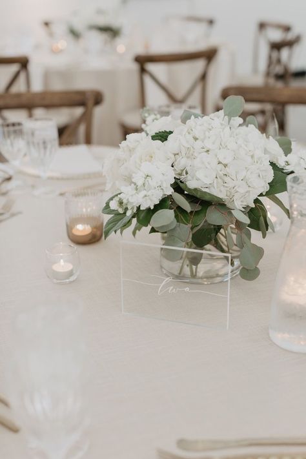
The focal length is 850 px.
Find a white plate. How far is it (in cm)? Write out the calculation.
Pixel: (74, 175)
Edge pixels: (19, 171), (117, 149)
Apparent span = √((117 - 19)² + (171 - 149)²) = 100 px
Physical span ≈ 26.5 cm
Depth = focal length × physical span / apparent span = 850 × 26.5 / 100 = 225.2 cm
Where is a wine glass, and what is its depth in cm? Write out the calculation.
Pixel: (41, 145)
Edge pixels: (40, 118), (43, 192)
Apparent span = √((43 - 40)² + (192 - 118)²) = 74 px
Physical span ≈ 17.9 cm
Depth = focal length × physical span / apparent span = 850 × 17.9 / 74 = 205.6 cm
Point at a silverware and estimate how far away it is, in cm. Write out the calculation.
Pixel: (81, 188)
Edge pixels: (58, 193), (104, 183)
Apparent span = √((104 - 58)² + (193 - 183)²) = 47 px
Physical span ≈ 11.8 cm
Depth = focal length × physical span / apparent span = 850 × 11.8 / 47 = 213.4 cm
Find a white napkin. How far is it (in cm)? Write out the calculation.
Pixel: (74, 161)
Edge pixels: (52, 161), (101, 165)
Apparent span = √((101 - 52)² + (165 - 161)²) = 49 px
Physical span ≈ 13.1 cm
Depth = focal length × physical span / apparent span = 850 × 13.1 / 49 = 227.2 cm
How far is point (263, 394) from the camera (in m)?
1.380
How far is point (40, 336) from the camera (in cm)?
119.6
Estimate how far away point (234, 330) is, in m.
1.512
